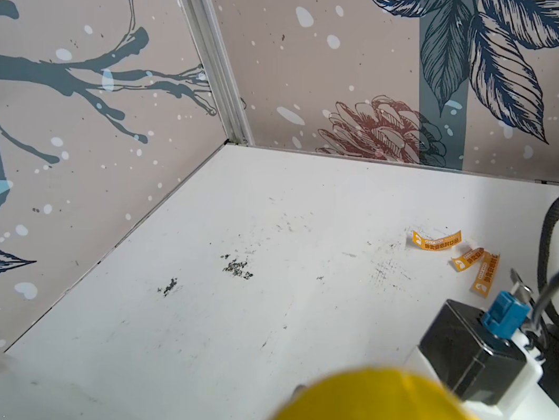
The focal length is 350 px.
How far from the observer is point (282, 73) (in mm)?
716

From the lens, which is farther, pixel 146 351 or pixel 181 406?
pixel 146 351

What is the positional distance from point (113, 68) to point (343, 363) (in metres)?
0.55

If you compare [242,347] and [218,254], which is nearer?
[242,347]

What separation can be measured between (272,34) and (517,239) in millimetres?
536

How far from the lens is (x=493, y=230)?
465mm

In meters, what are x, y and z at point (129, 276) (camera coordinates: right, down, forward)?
(-0.207, 0.088, 0.587)

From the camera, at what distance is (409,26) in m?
0.52

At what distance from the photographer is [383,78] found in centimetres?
60.4

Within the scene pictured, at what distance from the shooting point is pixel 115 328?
0.52 meters

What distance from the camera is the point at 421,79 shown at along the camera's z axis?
0.57 m

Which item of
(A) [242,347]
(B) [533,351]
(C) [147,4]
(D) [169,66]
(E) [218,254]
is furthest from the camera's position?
(D) [169,66]

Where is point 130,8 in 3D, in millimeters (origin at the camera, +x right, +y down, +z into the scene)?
(-229, -306, 638)

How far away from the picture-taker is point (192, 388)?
0.43 metres

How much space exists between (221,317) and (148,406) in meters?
0.11

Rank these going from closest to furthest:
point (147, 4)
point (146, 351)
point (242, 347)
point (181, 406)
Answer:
point (181, 406)
point (242, 347)
point (146, 351)
point (147, 4)

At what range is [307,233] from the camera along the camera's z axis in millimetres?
562

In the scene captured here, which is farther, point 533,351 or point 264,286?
point 264,286

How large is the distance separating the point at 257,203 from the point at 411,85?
0.33m

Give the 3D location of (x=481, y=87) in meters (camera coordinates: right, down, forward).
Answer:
(0.331, -0.191, 0.522)

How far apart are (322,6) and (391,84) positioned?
166mm

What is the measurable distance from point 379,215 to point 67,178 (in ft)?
1.52

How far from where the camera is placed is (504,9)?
17.15 inches
